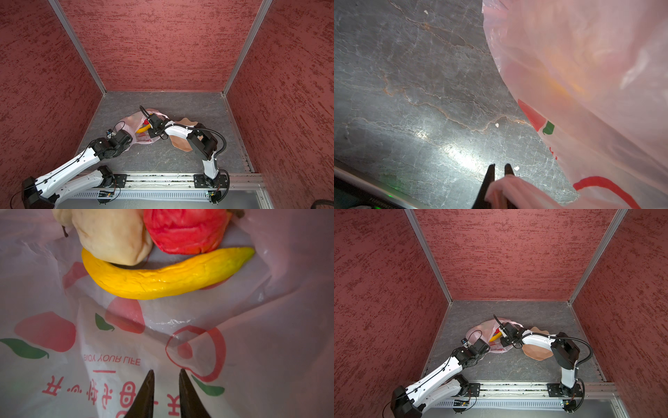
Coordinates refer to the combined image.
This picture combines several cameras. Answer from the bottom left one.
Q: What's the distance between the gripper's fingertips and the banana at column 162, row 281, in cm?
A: 7.6
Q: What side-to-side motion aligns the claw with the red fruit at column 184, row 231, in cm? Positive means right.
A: 1.6
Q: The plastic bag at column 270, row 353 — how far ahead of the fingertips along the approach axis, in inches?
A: 0.7
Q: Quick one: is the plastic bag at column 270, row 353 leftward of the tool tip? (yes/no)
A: no
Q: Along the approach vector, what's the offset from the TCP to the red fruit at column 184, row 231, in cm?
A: 4.2
